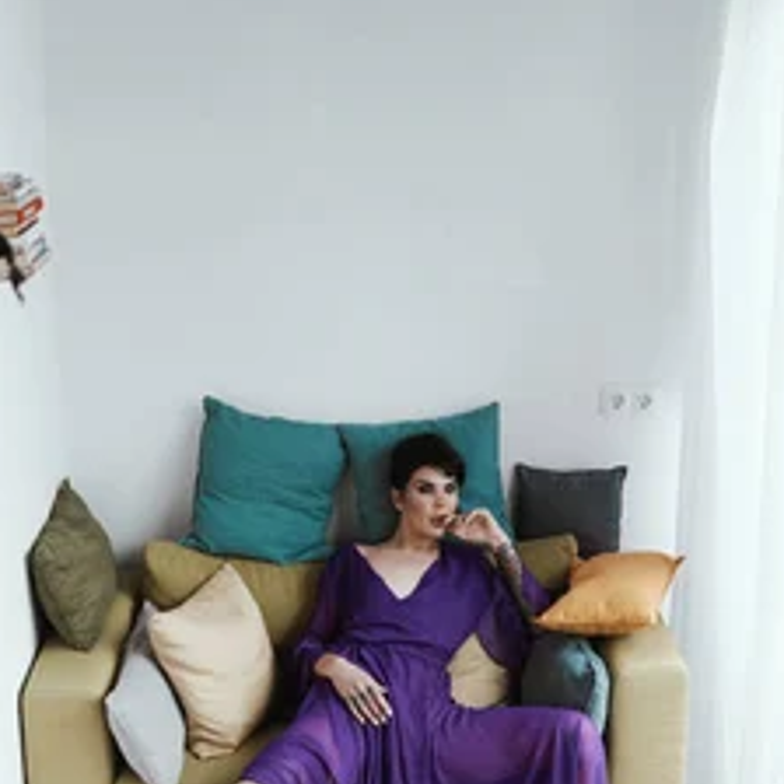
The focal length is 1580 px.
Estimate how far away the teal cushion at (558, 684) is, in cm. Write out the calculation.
Endpoints: (523, 662), (610, 694)
True size ≈ 20.1 cm
Apparent size = √((610 − 523)² + (694 − 662)²) = 93 px
Depth = focal length × true size / apparent size = 1580 × 20.1 / 93 = 341.5 cm
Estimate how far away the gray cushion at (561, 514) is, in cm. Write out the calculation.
Endpoints: (509, 511), (623, 511)
True size ≈ 27.5 cm
Apparent size = 623 − 509 = 114 px
Depth = focal length × true size / apparent size = 1580 × 27.5 / 114 = 381.1 cm
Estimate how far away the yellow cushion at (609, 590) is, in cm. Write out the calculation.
Endpoints: (537, 617), (662, 616)
True size ≈ 27.6 cm
Apparent size = √((662 − 537)² + (617 − 616)²) = 125 px
Depth = focal length × true size / apparent size = 1580 × 27.6 / 125 = 348.9 cm
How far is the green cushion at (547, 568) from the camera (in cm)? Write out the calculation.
Endpoints: (516, 552), (577, 552)
True size ≈ 14.4 cm
Apparent size = 577 − 516 = 61 px
Depth = focal length × true size / apparent size = 1580 × 14.4 / 61 = 373.0 cm
